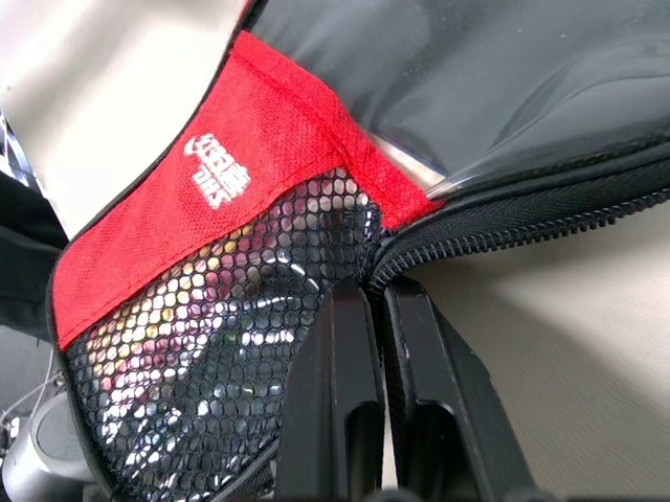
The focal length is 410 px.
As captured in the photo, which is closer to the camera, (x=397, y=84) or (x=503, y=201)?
(x=503, y=201)

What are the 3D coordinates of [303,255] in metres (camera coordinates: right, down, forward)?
(-0.006, 0.001, 0.104)

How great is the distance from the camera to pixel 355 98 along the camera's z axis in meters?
0.121

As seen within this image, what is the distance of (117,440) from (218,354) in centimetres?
4.3

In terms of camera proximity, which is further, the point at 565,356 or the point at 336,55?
the point at 336,55

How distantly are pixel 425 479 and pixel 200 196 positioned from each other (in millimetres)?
98

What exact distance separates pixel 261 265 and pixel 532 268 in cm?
6.8

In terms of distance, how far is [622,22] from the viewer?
3.60 inches

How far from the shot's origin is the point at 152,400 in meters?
0.116

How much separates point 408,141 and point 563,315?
0.188 ft

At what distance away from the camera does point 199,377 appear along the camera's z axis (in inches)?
4.39

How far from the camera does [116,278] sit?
138 millimetres

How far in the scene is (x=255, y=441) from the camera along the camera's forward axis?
9.9cm

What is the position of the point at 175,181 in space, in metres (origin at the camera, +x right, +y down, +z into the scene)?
(-0.052, -0.024, 0.137)

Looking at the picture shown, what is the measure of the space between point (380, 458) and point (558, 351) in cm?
5.0

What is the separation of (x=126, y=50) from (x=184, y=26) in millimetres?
54

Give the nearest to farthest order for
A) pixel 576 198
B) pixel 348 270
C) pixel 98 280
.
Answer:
pixel 576 198
pixel 348 270
pixel 98 280

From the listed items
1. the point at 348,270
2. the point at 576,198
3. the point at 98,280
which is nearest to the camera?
the point at 576,198

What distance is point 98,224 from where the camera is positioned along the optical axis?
0.164 m

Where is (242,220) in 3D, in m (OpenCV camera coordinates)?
(-0.024, -0.009, 0.114)

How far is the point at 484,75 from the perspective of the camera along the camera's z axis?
103 millimetres

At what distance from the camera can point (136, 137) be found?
0.221 m

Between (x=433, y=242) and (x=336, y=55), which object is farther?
(x=336, y=55)
